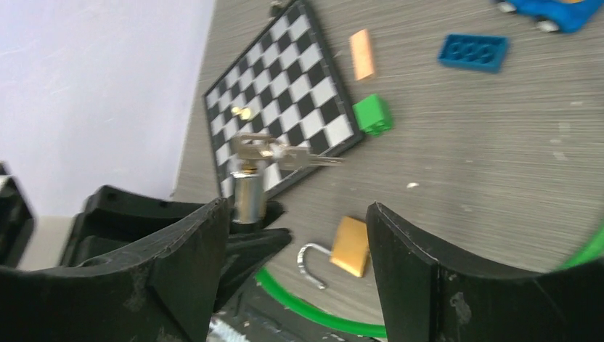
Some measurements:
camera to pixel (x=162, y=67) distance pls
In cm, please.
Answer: 79.2cm
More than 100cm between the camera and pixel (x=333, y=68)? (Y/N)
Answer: N
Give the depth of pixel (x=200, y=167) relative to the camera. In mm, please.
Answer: 701mm
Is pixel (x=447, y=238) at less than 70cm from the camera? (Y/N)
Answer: Y
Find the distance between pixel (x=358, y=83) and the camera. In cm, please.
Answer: 45.4cm
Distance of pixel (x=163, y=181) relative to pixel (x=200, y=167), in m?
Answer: 0.196m
